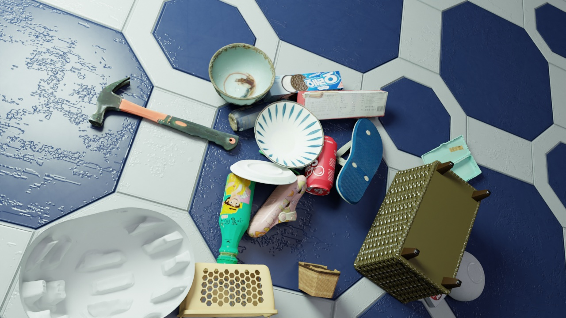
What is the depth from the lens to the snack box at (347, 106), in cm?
110.9
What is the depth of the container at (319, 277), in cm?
92.2
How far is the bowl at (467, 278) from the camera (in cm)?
107.9
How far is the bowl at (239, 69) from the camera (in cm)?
101.4
